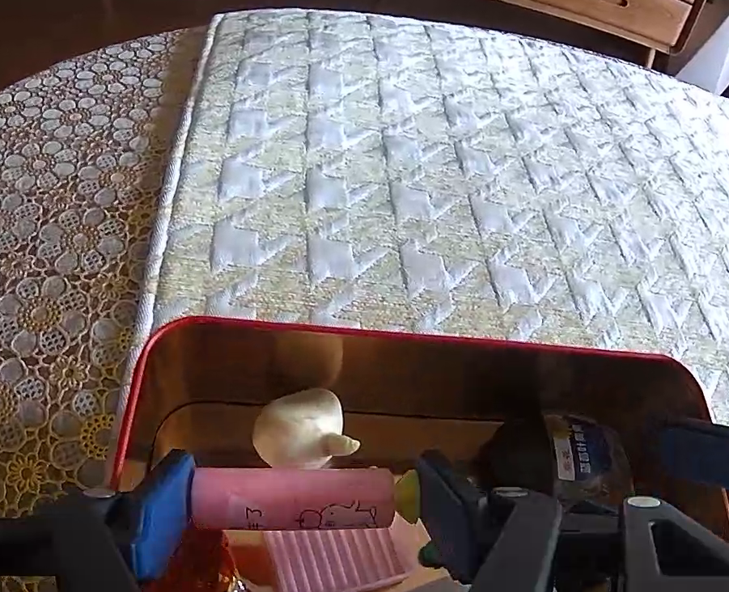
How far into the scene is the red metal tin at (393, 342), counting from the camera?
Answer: 17.5 cm.
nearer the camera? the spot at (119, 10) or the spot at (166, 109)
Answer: The spot at (166, 109).
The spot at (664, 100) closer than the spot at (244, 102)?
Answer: No.
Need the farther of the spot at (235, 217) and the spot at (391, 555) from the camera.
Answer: The spot at (235, 217).
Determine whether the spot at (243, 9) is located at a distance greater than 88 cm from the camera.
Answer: Yes.
